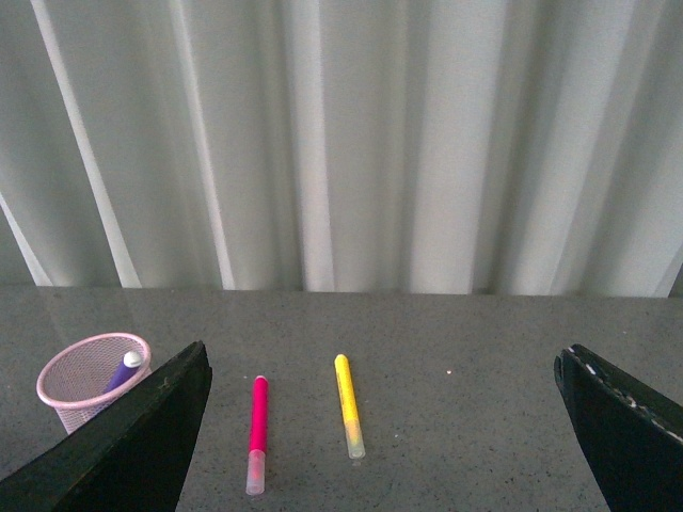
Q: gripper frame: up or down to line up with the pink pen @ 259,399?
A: For pointing at the pink pen @ 259,399, the required vertical shift in the gripper's own frame is down.
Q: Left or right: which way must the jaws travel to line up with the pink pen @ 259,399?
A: Pretty sure it's left.
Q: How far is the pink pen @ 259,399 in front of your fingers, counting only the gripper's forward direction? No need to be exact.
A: I'd say 0.24 metres.
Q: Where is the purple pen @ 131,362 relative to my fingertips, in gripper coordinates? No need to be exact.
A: You'd move 0.19 metres left, 0.19 metres down and 0.20 metres forward.
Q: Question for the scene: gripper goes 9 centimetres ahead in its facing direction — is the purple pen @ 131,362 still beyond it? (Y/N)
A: Y
